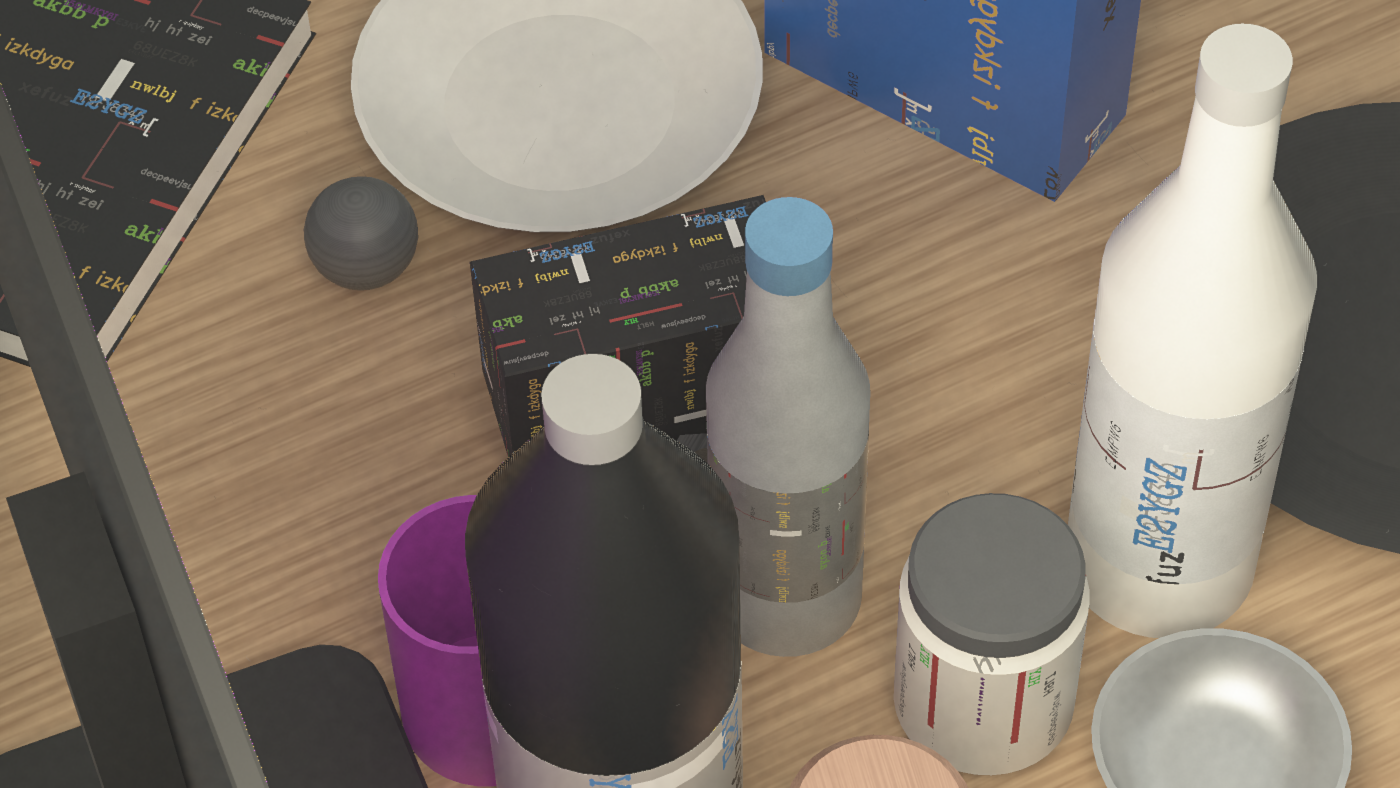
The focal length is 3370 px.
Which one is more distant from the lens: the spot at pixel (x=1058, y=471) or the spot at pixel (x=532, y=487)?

The spot at pixel (x=1058, y=471).

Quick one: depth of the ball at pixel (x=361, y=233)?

Approx. 139 cm.

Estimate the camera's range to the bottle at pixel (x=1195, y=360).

Approx. 117 cm.

